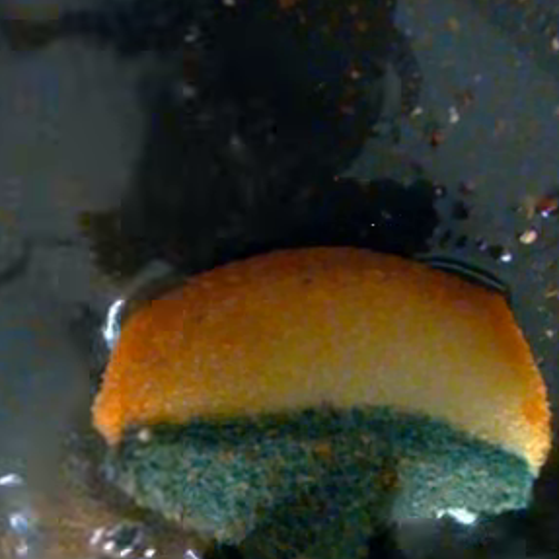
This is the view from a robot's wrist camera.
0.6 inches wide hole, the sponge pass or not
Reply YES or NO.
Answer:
NO
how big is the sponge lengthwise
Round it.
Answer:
About 2 inches
